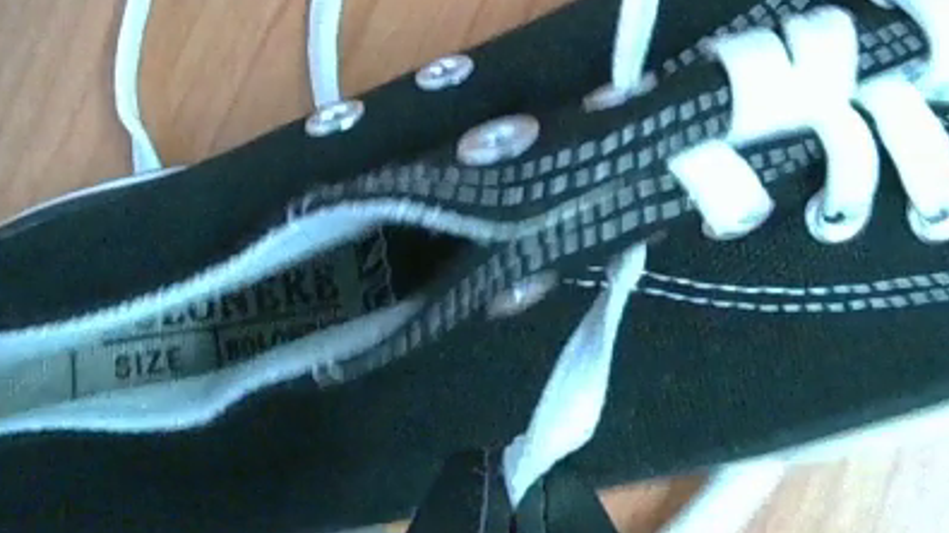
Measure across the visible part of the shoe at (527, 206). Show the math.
True size ~ 6.7 cm
Edge pixels: (483, 46), (604, 483)
Size in pixels = sqrt((604 - 483)**2 + (483 - 46)**2) = 453 px
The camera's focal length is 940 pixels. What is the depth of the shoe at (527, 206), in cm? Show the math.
Depth = focal length * true size / size in pixels = 940 * 6.7 / 453 = 13.9 cm
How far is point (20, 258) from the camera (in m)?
0.137
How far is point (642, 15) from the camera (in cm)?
10.7
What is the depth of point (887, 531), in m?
0.168
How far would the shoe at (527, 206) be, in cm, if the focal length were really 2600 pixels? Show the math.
Depth = focal length * true size / size in pixels = 2600 * 6.7 / 453 = 38.5 cm
